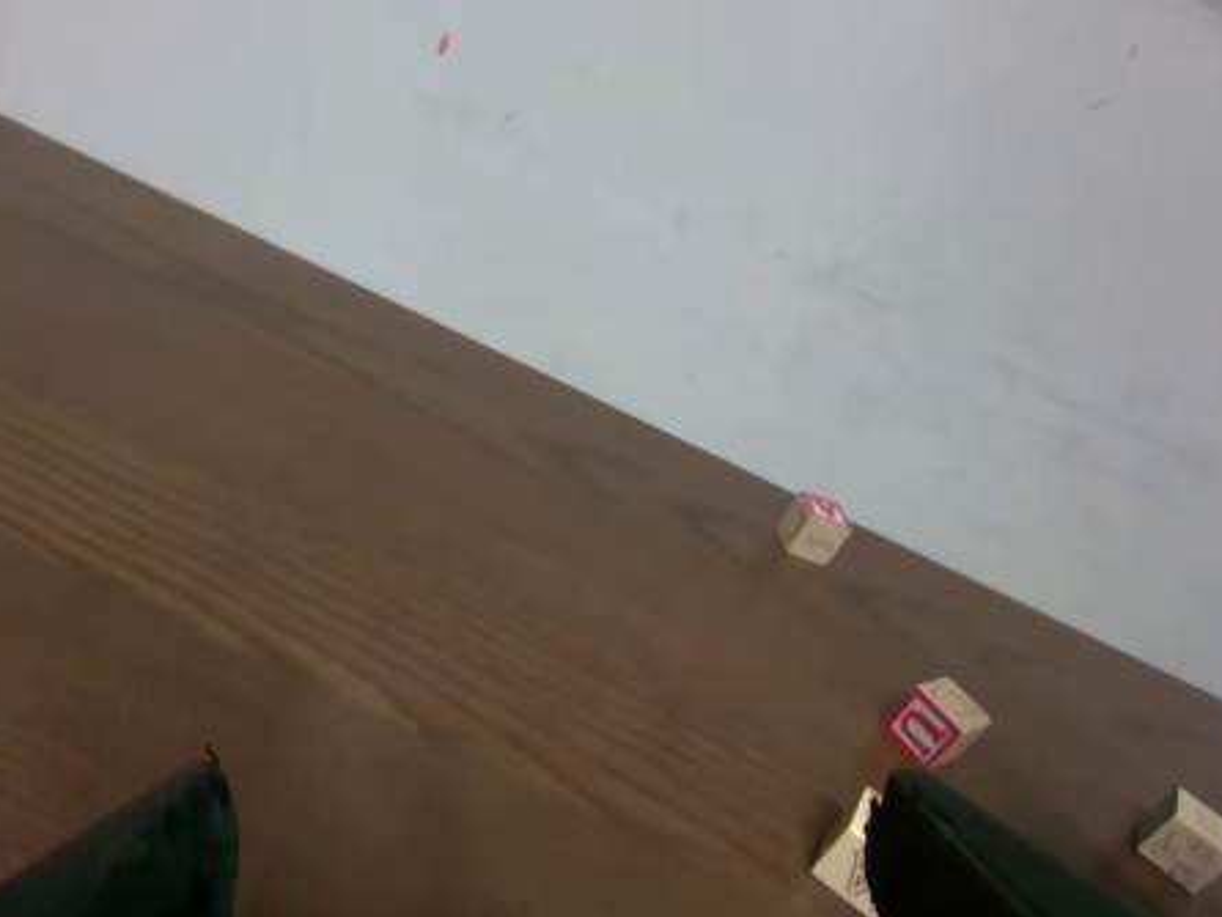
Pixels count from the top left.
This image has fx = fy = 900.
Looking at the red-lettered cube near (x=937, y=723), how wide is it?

3.9 cm

